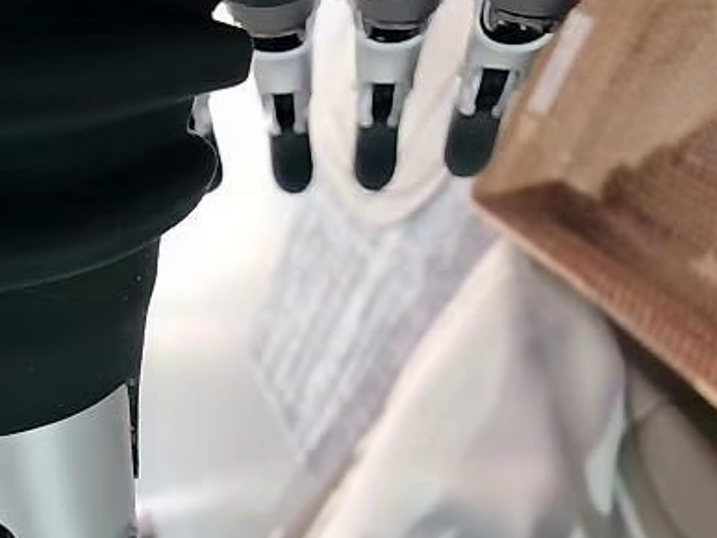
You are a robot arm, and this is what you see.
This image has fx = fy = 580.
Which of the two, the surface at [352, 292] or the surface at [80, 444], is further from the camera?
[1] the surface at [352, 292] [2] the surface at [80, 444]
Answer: [1] the surface at [352, 292]
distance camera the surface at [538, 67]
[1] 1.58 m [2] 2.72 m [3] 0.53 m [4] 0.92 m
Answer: [3] 0.53 m
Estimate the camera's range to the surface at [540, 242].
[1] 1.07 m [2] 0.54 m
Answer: [2] 0.54 m
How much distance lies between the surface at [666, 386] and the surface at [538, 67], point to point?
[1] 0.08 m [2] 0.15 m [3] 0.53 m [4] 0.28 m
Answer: [4] 0.28 m
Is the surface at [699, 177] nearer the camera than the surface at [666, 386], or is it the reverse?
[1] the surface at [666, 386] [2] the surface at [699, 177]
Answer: [1] the surface at [666, 386]
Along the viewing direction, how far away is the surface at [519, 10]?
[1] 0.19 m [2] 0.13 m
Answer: [2] 0.13 m
